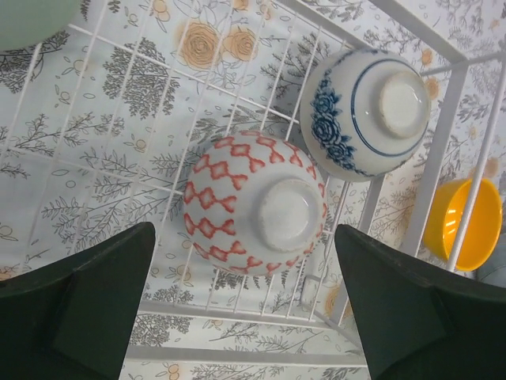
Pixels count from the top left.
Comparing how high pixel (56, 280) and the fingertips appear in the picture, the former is lower.
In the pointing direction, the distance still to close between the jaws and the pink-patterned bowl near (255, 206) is 3.5 centimeters.
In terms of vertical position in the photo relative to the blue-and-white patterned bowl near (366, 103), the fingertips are further down.
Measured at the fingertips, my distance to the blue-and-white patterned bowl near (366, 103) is 14.5 centimeters.
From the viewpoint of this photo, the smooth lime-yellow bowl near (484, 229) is 38.7 centimeters away.
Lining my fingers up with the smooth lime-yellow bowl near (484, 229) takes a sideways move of 30.1 centimeters right.
